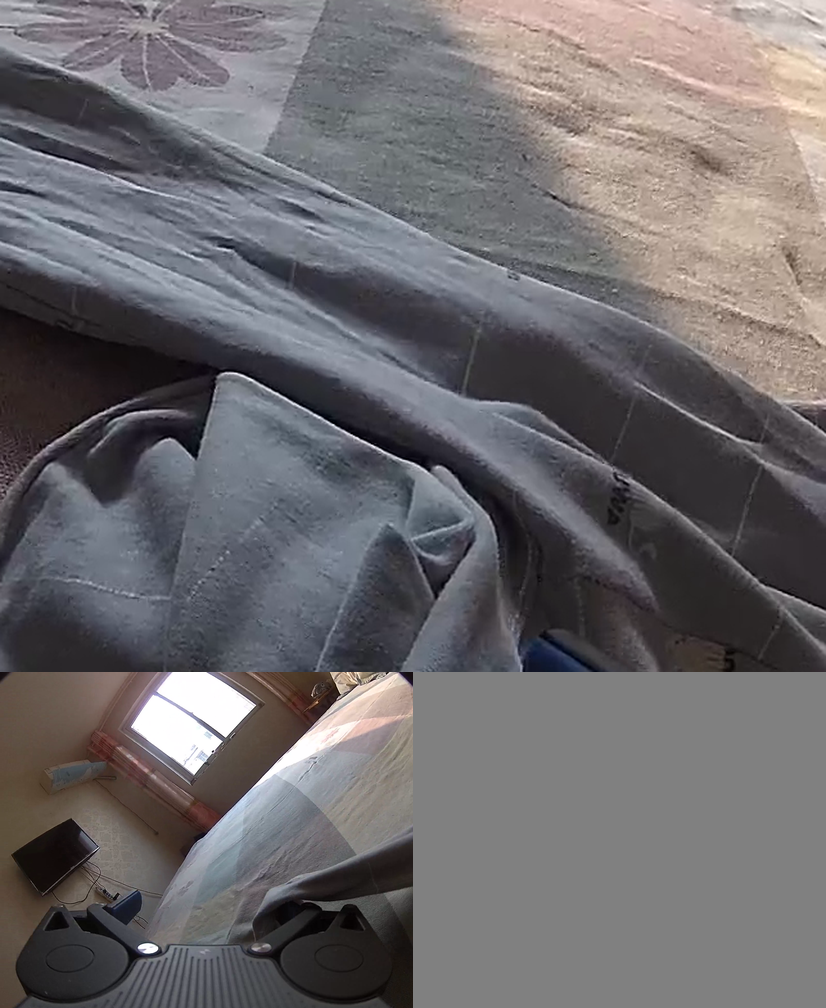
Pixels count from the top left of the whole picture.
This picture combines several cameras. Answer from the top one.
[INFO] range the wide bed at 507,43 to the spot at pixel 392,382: 27.9cm
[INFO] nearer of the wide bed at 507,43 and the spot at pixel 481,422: the spot at pixel 481,422
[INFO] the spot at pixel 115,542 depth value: 18.8cm
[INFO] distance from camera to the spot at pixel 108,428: 21.1cm
